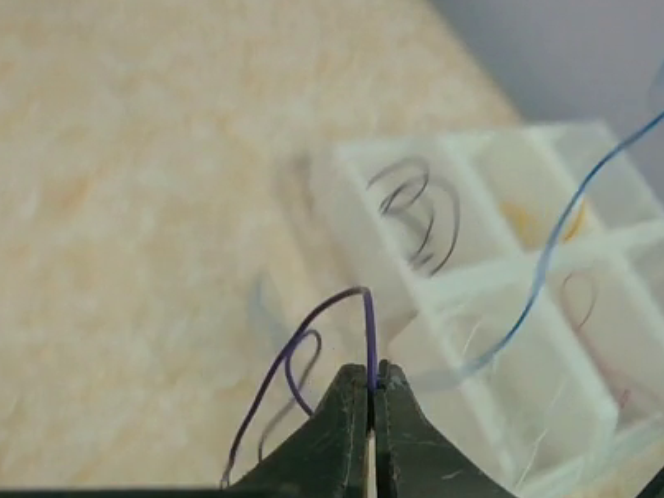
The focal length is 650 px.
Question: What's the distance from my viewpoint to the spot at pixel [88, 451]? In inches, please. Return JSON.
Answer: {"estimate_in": 16.0}

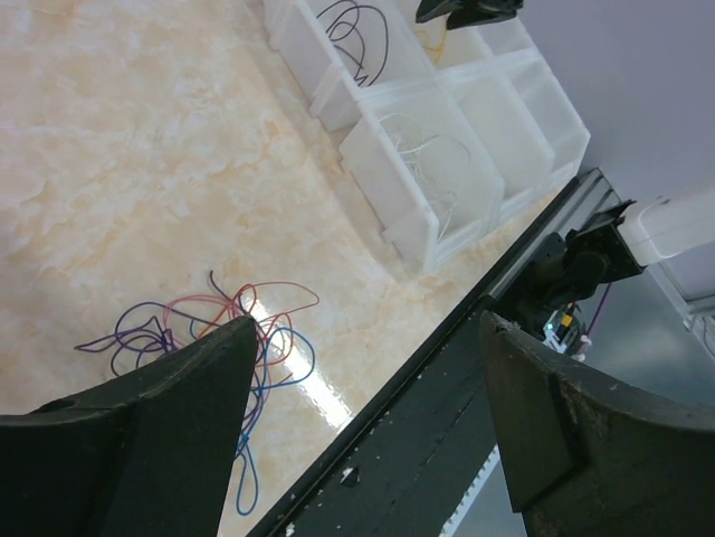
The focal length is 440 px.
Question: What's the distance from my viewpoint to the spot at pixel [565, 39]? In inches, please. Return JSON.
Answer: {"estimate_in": 26.6}

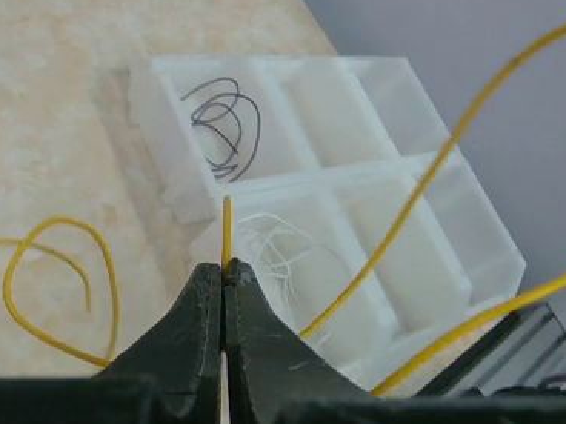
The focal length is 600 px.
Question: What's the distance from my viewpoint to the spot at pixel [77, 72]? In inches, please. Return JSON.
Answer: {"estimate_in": 22.0}

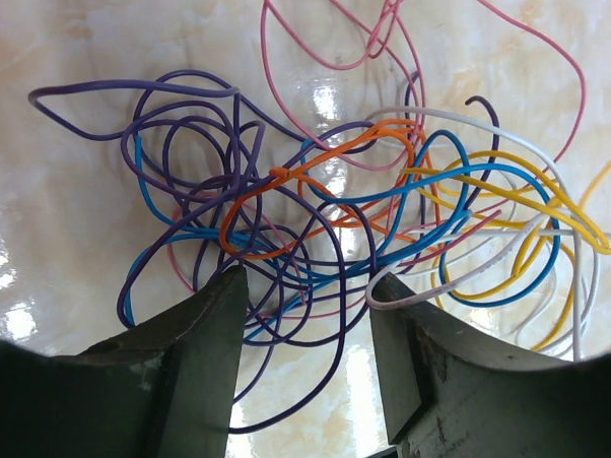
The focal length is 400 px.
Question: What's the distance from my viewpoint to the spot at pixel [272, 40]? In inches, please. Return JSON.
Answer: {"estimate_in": 5.7}

